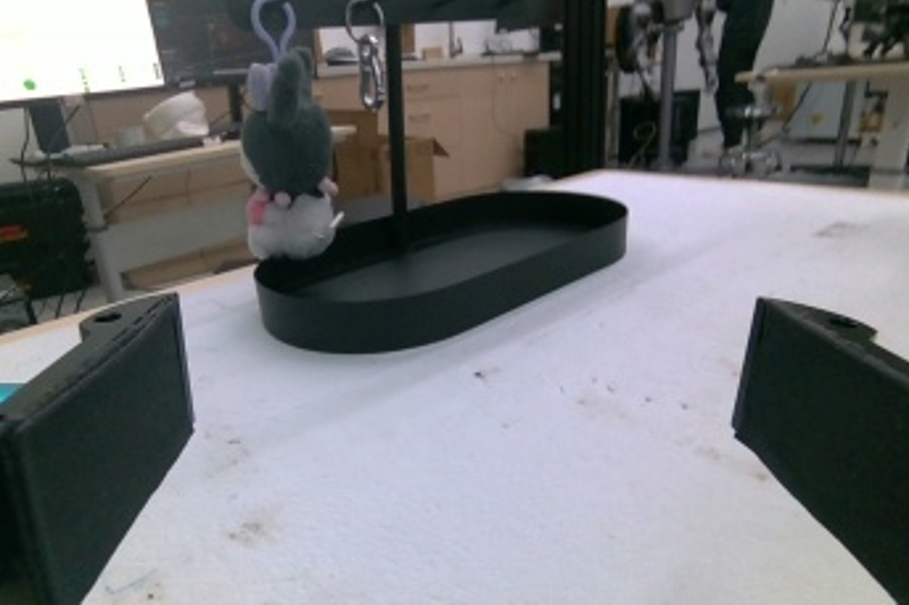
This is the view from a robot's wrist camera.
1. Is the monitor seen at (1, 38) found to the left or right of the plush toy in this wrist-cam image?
Left.
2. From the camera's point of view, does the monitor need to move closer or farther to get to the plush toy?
Closer.
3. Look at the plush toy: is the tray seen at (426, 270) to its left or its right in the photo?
Right.
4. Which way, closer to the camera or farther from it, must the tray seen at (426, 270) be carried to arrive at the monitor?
Farther.
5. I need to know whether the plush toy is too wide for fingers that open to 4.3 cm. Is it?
Yes.
